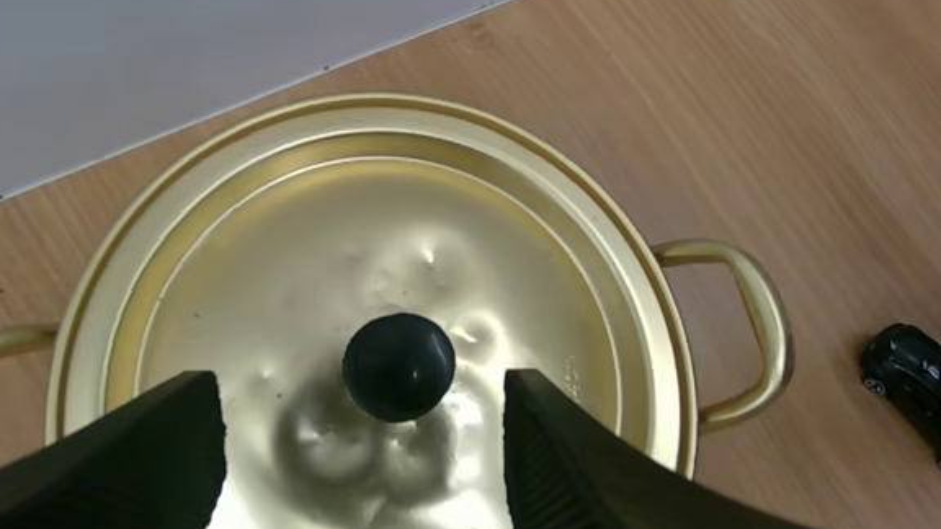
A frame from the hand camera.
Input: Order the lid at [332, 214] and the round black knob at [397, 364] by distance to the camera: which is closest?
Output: The round black knob, it seems.
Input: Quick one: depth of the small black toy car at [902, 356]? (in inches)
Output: The depth is 9.8 in.
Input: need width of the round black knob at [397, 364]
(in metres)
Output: 0.025 m or so.
